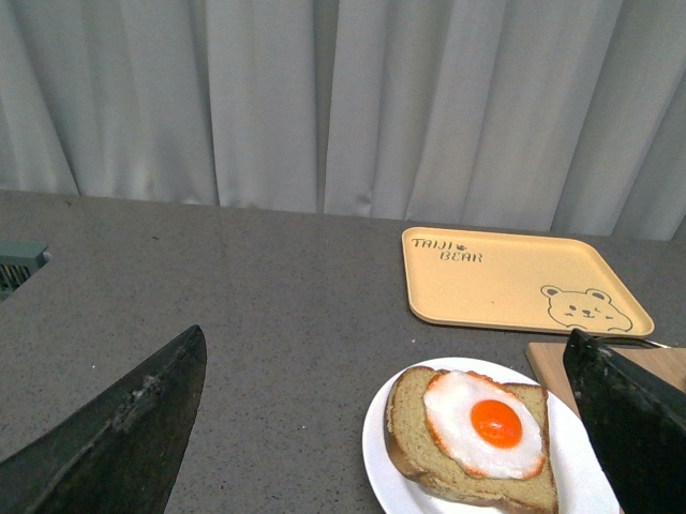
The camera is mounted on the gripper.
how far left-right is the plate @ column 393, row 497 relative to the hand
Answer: Around 1.1 inches to the right.
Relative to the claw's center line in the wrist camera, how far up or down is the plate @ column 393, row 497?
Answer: A correction of 9.6 inches down.
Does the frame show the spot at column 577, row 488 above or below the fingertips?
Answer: The spot at column 577, row 488 appears below the fingertips in the frame.
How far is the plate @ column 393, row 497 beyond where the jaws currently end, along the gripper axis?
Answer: 4.3 inches more.
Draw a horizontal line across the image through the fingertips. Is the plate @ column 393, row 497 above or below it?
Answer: The plate @ column 393, row 497 appears below the fingertips in the image.
